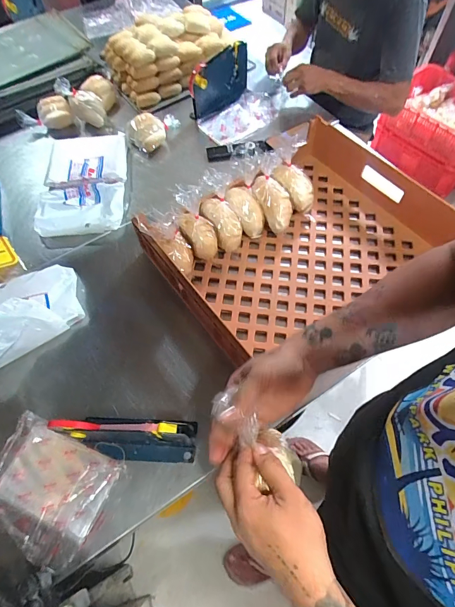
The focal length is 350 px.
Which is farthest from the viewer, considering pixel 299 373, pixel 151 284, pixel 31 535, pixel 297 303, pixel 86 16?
pixel 86 16

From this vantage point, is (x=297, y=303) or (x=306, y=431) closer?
(x=297, y=303)

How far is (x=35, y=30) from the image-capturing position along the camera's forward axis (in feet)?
3.636

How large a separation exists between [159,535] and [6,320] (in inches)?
34.23

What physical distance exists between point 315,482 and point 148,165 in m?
1.104

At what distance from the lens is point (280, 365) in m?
0.398

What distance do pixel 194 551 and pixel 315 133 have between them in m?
1.282

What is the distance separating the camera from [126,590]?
105.6cm

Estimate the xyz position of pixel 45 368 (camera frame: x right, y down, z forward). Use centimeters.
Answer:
(-37.2, 13.3, 71.9)

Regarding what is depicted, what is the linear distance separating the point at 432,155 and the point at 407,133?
0.523 ft

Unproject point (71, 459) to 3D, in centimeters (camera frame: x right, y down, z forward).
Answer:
(-26.2, 26.2, 59.0)

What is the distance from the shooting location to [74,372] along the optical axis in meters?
0.717

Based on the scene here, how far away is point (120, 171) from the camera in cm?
91.2

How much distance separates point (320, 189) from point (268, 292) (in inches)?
13.05

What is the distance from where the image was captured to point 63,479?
1.922ft

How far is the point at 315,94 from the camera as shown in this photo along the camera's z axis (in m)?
1.023

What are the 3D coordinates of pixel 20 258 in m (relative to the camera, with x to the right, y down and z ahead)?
(-0.487, -0.106, 0.827)

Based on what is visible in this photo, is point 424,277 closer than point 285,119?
Yes

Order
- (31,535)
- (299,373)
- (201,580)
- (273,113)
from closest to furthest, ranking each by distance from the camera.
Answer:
1. (299,373)
2. (31,535)
3. (273,113)
4. (201,580)

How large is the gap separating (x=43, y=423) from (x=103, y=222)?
455mm

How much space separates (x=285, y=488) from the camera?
1.123 feet

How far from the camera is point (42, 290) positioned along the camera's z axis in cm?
73.6

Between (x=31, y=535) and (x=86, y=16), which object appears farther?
(x=86, y=16)
